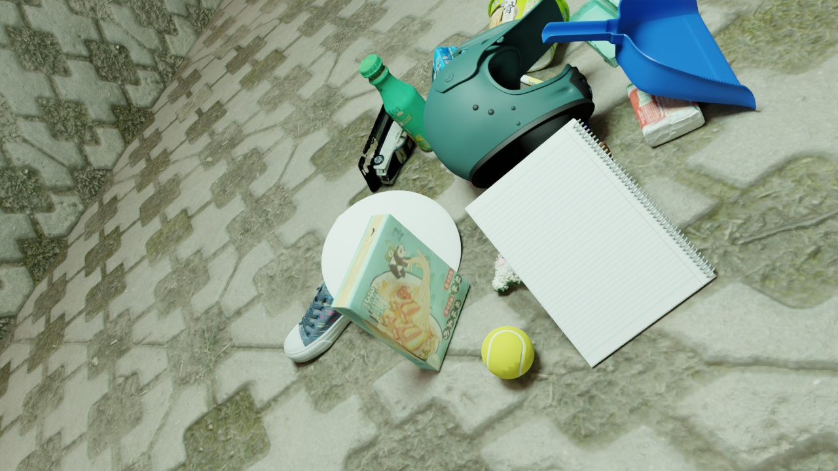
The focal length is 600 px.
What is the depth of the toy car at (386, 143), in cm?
119.1
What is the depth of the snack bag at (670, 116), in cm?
84.1
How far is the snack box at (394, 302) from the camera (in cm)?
82.7
